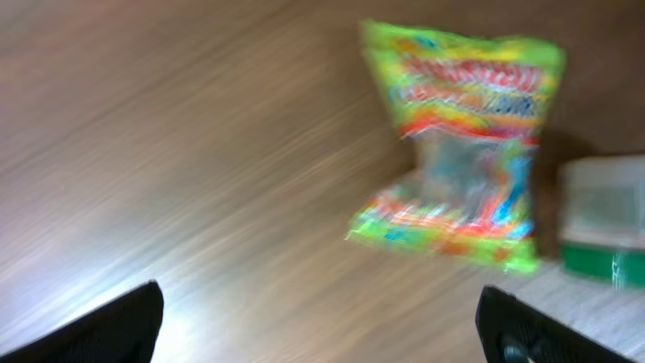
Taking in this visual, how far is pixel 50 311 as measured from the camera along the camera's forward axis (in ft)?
0.93

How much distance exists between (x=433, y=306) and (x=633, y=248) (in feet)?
0.44

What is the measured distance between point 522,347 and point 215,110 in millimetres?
272

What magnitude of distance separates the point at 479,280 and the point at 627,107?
0.19m

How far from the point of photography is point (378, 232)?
0.825ft

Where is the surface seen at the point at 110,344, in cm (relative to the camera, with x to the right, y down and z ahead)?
(-4.7, 3.7, 7.3)

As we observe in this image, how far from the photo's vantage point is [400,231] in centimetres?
24.8

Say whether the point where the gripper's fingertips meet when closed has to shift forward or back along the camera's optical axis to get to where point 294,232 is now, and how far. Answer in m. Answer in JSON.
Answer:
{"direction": "forward", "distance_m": 0.182}

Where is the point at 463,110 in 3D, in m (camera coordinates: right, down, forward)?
(0.107, -0.052, 0.243)

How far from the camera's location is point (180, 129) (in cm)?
28.7

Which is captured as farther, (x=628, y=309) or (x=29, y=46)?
(x=29, y=46)

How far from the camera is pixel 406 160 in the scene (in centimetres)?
27.6

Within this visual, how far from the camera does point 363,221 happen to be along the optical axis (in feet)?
0.83

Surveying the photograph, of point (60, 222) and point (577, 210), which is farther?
point (60, 222)

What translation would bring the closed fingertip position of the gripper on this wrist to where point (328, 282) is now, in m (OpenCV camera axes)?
(0.007, 0.051, 0.178)

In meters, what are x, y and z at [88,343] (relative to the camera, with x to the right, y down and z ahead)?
(-0.047, 0.033, 0.066)

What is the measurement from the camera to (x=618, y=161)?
0.700 ft

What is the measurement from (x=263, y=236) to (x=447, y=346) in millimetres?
176

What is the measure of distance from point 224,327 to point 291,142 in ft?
0.55

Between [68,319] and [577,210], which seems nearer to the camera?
[577,210]

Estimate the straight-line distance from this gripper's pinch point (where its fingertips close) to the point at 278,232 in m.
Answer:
0.19

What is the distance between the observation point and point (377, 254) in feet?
0.89

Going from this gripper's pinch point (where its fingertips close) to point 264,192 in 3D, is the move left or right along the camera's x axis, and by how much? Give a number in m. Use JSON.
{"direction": "left", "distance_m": 0.047}

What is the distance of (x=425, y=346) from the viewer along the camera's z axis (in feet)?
0.87

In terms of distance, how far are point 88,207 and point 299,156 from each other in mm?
193

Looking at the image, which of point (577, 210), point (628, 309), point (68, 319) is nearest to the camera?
point (577, 210)

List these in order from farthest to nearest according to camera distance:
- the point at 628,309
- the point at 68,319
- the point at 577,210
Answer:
the point at 68,319 > the point at 628,309 > the point at 577,210
